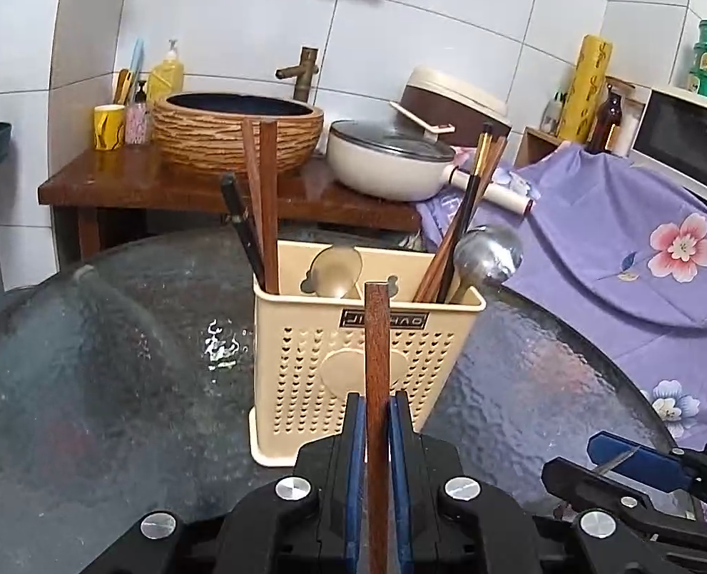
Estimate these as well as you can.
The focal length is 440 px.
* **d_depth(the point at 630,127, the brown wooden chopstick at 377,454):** 860 millimeters.
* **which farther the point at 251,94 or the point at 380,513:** The point at 251,94.
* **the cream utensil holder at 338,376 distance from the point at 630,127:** 1157 millimeters.
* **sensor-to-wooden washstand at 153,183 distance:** 775 millimeters.
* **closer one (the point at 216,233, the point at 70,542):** The point at 70,542.
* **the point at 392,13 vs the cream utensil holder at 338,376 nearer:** The cream utensil holder at 338,376.
